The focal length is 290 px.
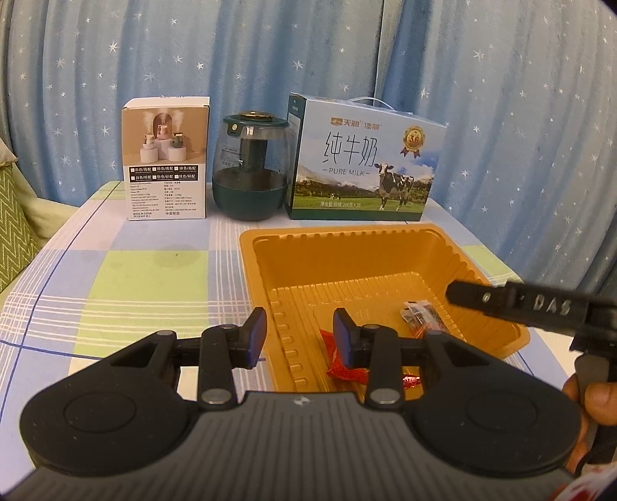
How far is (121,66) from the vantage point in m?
0.586

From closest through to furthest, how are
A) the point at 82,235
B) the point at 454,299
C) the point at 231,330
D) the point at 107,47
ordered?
the point at 231,330
the point at 454,299
the point at 82,235
the point at 107,47

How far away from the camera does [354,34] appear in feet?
1.578

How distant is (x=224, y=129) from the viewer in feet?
1.281

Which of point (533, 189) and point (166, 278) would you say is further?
point (533, 189)

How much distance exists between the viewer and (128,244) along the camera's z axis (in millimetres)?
359

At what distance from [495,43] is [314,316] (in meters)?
0.802

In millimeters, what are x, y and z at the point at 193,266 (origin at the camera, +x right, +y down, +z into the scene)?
(-137, 28, 348)

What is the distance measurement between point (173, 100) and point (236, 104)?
0.312 metres

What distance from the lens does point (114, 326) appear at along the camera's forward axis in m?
0.245

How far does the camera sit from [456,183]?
70.2 centimetres

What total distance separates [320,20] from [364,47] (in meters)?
0.173

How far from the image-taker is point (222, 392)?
2.43 inches

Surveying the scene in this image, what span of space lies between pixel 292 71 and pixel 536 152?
0.749 m

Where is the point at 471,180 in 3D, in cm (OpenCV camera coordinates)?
(48.1, -17.8, 69.3)

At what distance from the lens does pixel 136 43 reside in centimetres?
55.7

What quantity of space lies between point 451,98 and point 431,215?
320mm

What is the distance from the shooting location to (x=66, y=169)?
776 mm

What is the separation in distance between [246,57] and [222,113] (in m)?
0.161

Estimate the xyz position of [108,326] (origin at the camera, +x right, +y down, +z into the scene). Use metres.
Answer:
(-0.201, 0.086, 0.242)

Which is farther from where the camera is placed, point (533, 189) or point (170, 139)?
point (533, 189)

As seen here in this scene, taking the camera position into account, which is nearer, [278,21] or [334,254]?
[334,254]

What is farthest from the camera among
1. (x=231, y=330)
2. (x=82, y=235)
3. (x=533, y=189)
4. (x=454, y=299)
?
(x=533, y=189)
